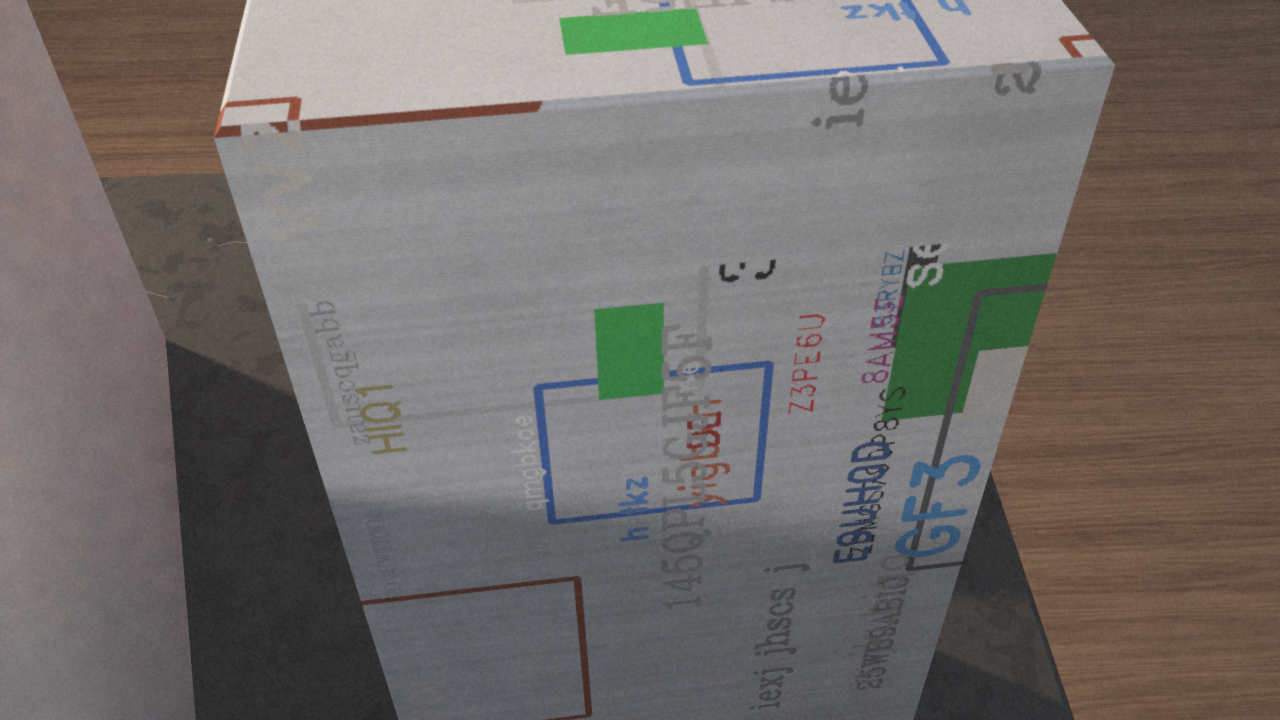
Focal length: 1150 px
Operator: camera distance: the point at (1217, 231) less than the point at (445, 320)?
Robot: no
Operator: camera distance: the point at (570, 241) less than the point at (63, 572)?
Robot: yes
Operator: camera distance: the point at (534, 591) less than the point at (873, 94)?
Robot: no
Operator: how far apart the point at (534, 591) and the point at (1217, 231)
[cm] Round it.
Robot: ~163 centimeters
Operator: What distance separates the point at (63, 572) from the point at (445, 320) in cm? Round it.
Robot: ~9 centimeters
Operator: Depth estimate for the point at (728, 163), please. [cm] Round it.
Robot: ~13 centimeters
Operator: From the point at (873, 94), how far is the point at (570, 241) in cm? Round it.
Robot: ~4 centimeters
